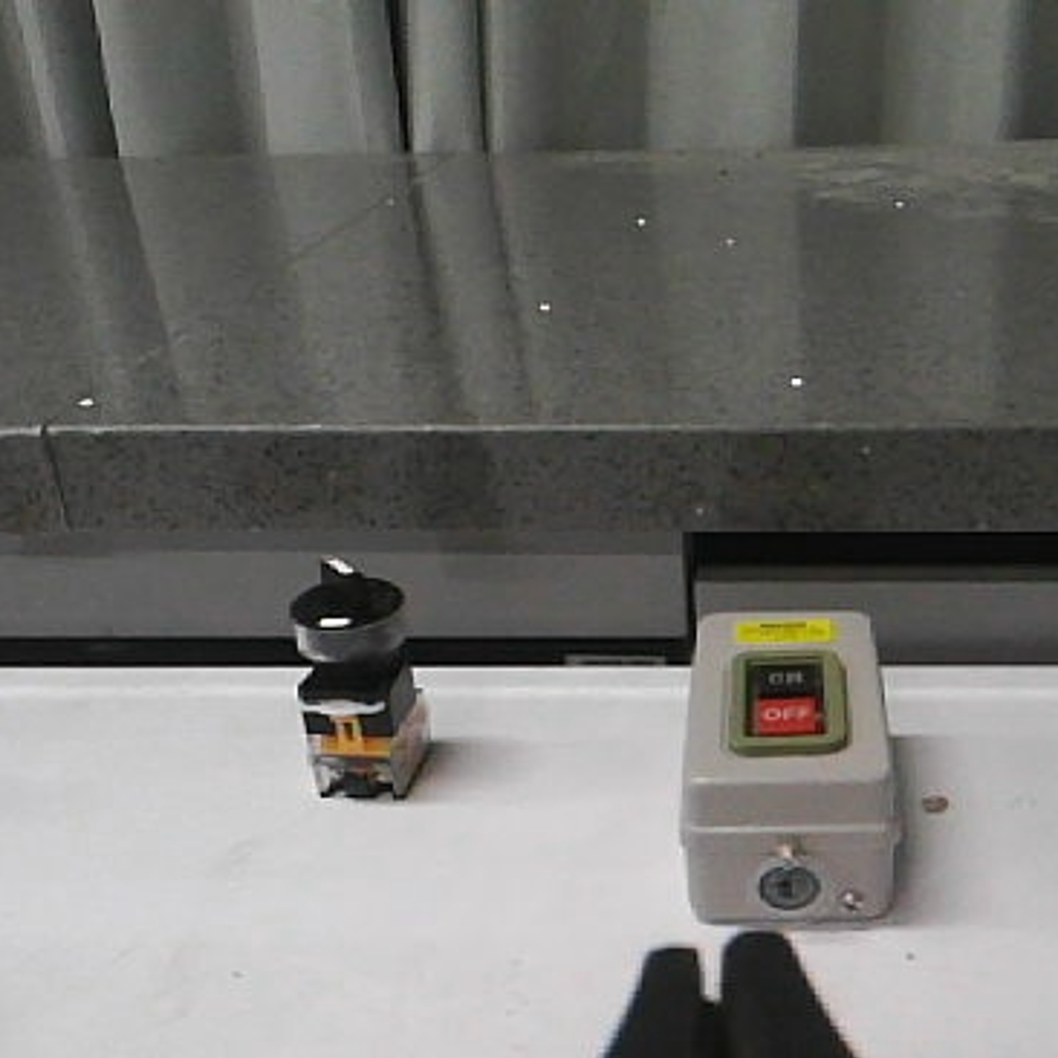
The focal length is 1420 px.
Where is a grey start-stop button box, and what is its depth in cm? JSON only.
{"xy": [787, 758], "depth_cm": 38.3}
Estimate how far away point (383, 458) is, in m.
0.493
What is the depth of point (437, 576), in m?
0.529
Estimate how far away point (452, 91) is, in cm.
101.6
